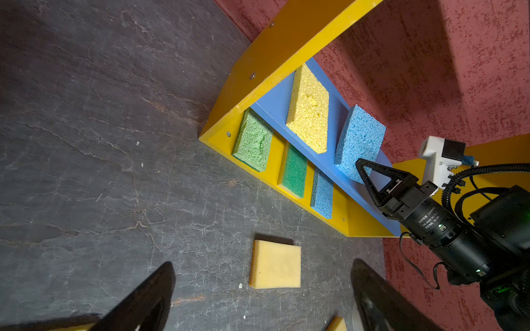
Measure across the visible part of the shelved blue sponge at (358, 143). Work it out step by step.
Physical size ≈ 12.0 cm
Edge pixels: (346, 175), (370, 115)
Size in pixels = √((370 − 346)² + (175 − 115)²) = 65 px
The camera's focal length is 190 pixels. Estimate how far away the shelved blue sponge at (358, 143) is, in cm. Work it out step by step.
Depth = focal length × physical size / size in pixels = 190 × 12.0 / 65 = 35.1 cm
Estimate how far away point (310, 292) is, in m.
0.411
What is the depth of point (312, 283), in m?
0.423
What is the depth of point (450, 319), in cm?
57.8
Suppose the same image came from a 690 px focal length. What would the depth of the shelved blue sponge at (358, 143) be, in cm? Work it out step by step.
Depth = focal length × physical size / size in pixels = 690 × 12.0 / 65 = 127.4 cm
